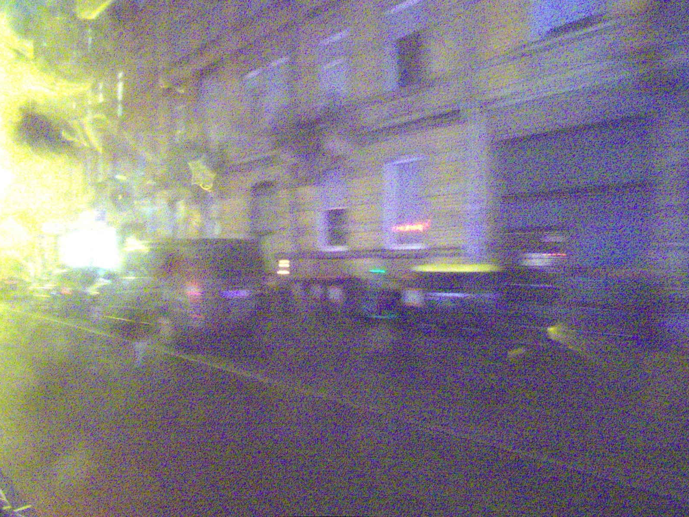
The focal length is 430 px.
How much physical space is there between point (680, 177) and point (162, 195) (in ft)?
52.8

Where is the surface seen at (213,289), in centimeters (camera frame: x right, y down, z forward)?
(-225, 52, 732)

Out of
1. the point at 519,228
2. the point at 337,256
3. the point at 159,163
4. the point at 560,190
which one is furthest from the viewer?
the point at 159,163

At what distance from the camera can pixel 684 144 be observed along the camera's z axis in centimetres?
684

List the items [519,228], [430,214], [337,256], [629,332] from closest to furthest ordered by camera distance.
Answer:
1. [629,332]
2. [519,228]
3. [430,214]
4. [337,256]

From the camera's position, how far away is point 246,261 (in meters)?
7.82

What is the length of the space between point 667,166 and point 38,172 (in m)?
32.5

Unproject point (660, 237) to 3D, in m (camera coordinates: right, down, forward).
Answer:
(5.13, -0.33, 7.18)

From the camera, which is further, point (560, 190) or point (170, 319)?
point (560, 190)

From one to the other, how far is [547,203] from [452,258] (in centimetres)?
207

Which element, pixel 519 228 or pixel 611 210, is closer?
pixel 611 210

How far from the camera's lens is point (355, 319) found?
399 inches

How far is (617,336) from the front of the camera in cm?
739

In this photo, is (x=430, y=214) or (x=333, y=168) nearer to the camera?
(x=430, y=214)

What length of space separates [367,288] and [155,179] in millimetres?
11527

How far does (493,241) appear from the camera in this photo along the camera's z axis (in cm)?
868

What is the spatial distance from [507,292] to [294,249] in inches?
230

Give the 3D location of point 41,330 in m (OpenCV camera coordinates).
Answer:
(-6.61, 1.52, 9.13)

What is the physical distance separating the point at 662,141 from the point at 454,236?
374 centimetres

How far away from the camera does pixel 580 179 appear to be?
7.89 m

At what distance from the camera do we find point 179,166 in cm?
1435

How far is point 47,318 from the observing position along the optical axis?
36.6 feet

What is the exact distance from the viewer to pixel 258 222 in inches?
540
